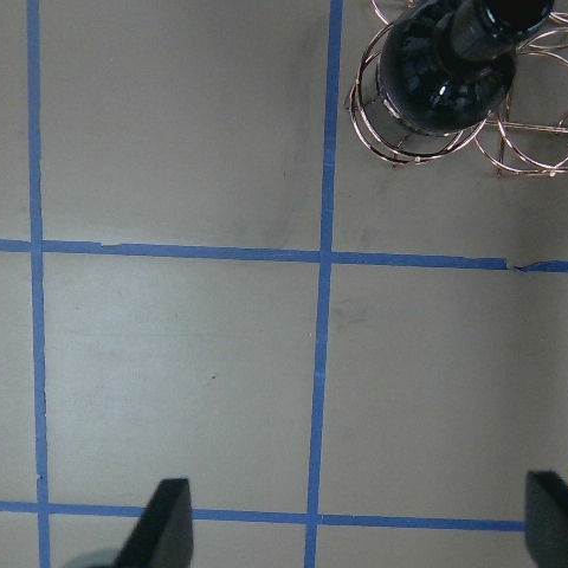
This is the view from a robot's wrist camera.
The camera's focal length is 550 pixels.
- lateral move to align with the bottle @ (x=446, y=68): Right by 5.3 cm
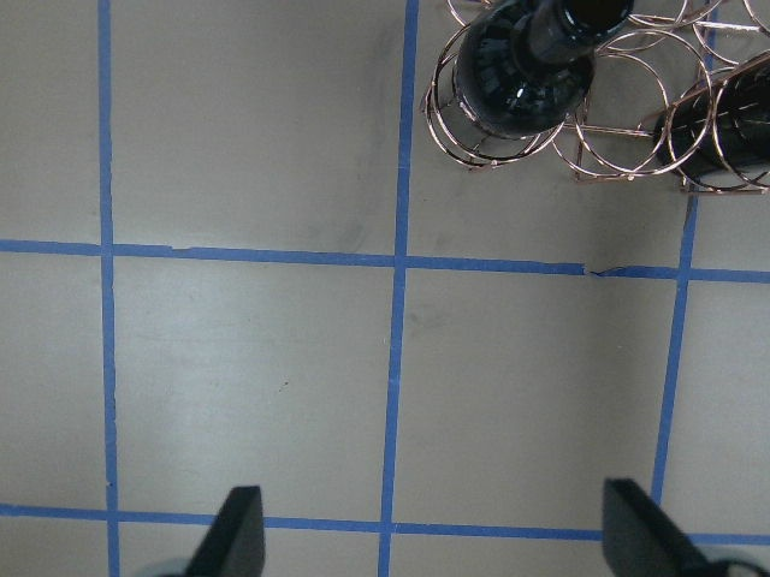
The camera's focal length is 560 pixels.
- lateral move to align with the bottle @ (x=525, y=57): Right by 5.2 cm
